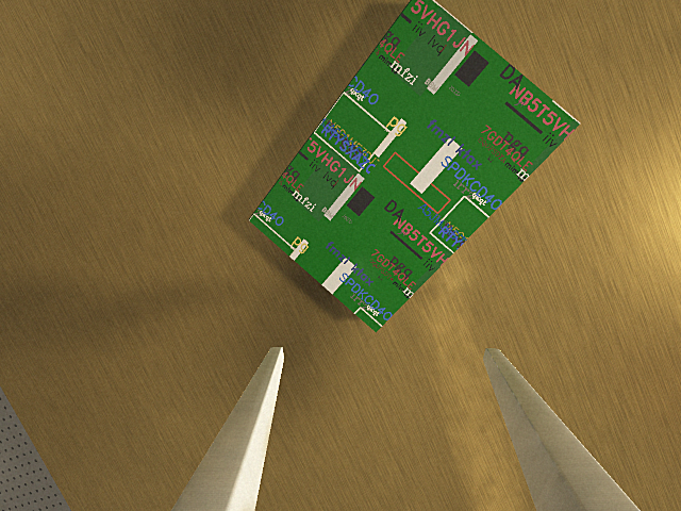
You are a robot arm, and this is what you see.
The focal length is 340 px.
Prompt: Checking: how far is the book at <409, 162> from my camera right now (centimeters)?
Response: 21.8 centimeters

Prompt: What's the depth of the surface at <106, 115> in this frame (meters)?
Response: 0.273 meters

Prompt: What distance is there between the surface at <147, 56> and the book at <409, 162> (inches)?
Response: 8.5 inches

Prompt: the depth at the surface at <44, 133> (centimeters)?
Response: 28.7 centimeters

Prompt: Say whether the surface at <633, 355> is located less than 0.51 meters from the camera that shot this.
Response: yes

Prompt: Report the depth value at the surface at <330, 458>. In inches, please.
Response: 11.5 inches

